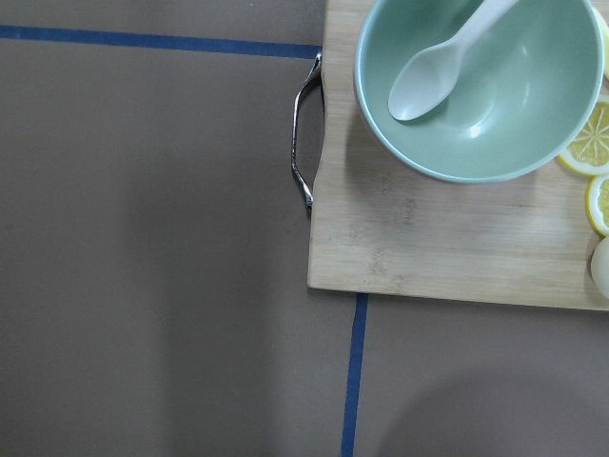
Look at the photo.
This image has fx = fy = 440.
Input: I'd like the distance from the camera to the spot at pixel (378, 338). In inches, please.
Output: Approximately 13.5 in.
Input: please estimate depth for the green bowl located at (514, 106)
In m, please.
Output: Approximately 0.286 m.
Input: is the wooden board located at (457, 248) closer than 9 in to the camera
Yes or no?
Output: No.
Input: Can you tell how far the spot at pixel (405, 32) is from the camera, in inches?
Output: Approximately 11.1 in.
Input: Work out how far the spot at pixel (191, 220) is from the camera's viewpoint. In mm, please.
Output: Approximately 347 mm.
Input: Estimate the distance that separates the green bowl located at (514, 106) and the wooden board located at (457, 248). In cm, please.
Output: Approximately 10.4 cm.
